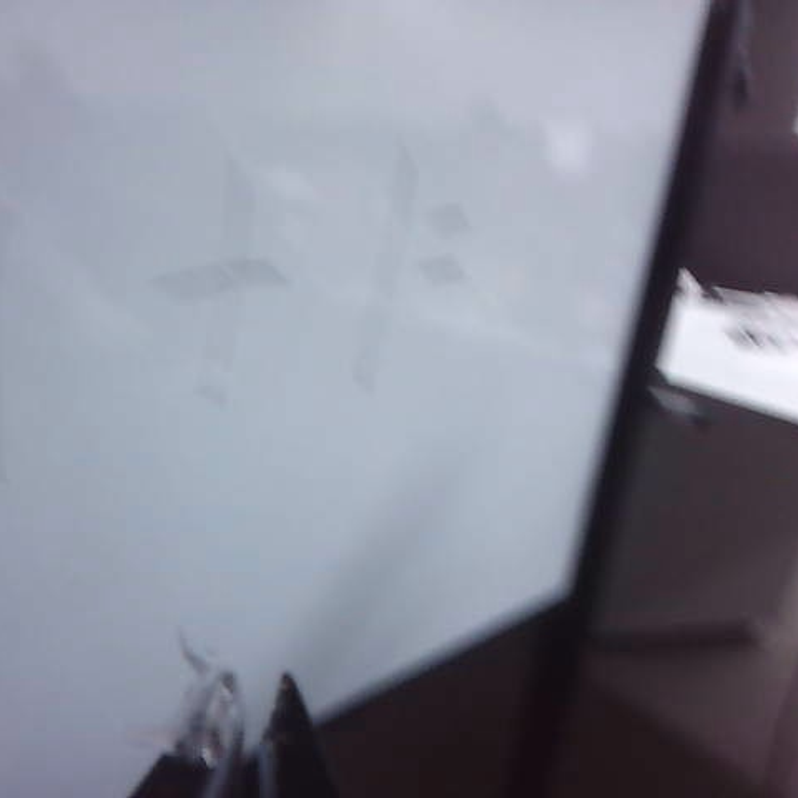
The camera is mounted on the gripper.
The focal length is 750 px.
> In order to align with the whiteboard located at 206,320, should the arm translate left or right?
left
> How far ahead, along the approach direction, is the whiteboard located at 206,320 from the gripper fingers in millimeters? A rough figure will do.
245 mm
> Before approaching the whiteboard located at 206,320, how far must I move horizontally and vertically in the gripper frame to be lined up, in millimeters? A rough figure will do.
left: 46 mm and down: 51 mm
